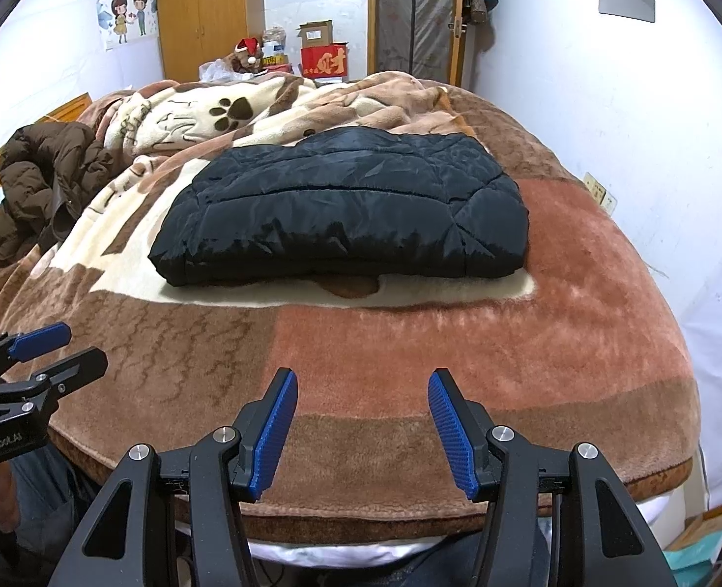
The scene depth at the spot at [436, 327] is 32.8 cm.
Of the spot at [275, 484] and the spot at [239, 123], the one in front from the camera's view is the spot at [275, 484].
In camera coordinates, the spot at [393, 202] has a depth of 31.7 cm.
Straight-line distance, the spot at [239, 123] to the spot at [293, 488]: 89.4 cm.
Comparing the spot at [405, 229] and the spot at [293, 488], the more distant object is the spot at [405, 229].
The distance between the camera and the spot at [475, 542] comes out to 17.5 cm.
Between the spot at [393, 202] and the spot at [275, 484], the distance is 29.7 cm.
